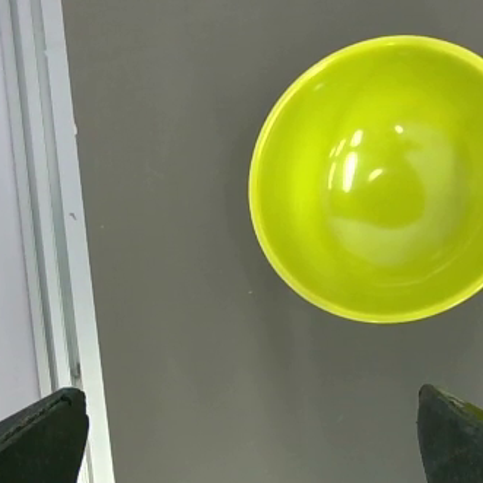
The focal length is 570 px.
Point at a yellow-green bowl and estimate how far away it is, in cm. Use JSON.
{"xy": [394, 184], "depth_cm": 25.4}
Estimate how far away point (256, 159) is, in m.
0.24
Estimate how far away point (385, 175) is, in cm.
25.5
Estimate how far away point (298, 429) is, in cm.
29.9
